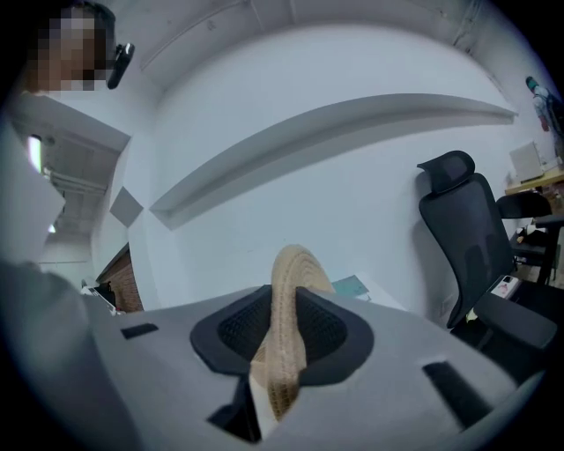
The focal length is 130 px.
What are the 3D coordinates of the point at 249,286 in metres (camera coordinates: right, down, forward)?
(-0.167, 0.335, 0.624)

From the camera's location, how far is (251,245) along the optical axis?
636 millimetres

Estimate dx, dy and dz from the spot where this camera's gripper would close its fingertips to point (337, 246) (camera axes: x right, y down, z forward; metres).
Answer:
(0.248, 0.057, 0.442)

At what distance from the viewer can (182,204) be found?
76.8cm

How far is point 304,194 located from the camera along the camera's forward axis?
1.962 ft

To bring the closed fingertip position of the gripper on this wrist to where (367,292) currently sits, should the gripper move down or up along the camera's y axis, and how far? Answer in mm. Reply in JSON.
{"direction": "down", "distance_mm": 181}

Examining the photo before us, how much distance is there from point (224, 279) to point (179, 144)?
2.758 feet

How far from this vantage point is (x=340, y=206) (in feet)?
1.833

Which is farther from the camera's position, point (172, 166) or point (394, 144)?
point (172, 166)

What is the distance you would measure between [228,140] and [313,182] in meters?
0.436

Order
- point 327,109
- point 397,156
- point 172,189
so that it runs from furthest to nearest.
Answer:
1. point 172,189
2. point 397,156
3. point 327,109

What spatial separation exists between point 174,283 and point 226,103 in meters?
1.118

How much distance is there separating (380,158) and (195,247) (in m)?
1.131

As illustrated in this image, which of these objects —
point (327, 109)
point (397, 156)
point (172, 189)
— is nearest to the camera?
point (327, 109)

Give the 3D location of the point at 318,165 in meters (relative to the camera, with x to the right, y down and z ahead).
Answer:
(0.170, -0.266, 0.594)

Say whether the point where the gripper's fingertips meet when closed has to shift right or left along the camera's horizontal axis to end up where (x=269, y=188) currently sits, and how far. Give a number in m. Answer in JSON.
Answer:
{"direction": "left", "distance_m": 0.059}

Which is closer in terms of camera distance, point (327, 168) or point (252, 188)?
point (327, 168)

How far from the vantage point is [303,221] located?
0.589m

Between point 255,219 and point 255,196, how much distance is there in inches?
4.54

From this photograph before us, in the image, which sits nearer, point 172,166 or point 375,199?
point 375,199

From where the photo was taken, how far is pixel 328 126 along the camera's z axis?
0.569m

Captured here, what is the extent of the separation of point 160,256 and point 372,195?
48.15 inches

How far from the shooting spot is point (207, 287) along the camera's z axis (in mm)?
683

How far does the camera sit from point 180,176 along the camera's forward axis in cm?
58.3

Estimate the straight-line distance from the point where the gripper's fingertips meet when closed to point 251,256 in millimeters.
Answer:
559

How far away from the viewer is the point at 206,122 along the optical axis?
576mm

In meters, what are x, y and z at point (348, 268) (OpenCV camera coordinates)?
(0.289, 0.208, 0.530)
